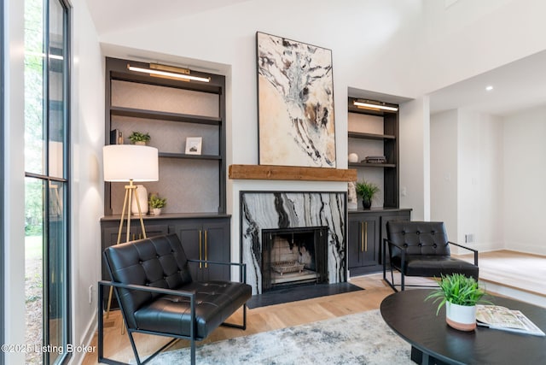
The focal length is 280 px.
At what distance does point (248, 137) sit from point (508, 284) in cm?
358

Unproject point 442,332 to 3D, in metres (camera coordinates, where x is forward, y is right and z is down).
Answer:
(1.59, 0.96, 0.84)

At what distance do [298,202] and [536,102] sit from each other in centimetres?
449

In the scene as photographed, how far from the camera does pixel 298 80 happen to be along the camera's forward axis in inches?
143

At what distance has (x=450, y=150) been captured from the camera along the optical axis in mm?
5223

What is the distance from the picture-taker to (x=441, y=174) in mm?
5387

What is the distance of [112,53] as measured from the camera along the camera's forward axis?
3016 mm

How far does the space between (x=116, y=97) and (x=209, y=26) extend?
4.44 ft

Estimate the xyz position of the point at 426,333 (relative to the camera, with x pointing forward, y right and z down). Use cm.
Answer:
(158, 86, 84)

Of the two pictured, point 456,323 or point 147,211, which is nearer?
point 456,323

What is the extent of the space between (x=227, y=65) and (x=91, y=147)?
5.65 ft

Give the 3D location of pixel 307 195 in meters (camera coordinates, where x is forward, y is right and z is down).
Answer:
(3.63, 0.44, 0.16)

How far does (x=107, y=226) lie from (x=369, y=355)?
259 centimetres

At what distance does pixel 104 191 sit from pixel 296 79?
2597 millimetres

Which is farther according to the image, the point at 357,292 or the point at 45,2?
the point at 357,292

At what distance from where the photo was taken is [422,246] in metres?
3.57

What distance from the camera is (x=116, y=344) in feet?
7.25

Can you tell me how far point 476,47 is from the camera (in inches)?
141

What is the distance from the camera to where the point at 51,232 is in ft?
5.38

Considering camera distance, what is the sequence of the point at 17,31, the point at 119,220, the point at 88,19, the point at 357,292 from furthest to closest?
the point at 357,292
the point at 119,220
the point at 88,19
the point at 17,31

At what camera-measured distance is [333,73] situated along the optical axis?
3904mm

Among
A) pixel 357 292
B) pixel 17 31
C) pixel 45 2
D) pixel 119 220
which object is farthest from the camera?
pixel 357 292

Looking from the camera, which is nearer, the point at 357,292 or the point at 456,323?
the point at 456,323
